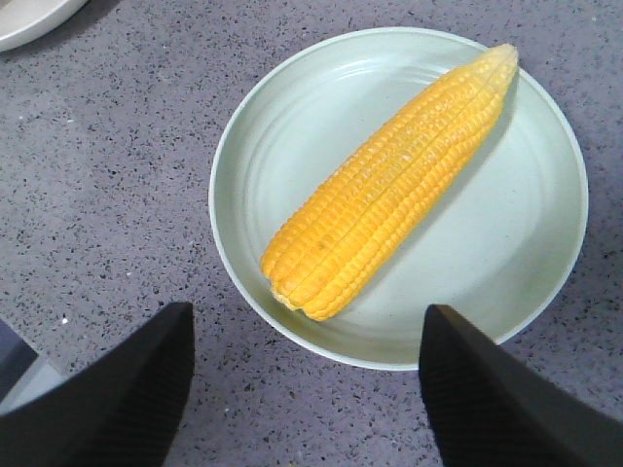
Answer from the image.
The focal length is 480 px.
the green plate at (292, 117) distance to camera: 288 millimetres.
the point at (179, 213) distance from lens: 285 millimetres.
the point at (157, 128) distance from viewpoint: 307 millimetres.
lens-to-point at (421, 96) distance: 244 millimetres.
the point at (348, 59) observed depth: 291 millimetres.
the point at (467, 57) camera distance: 276 millimetres.
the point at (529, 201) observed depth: 258 millimetres.
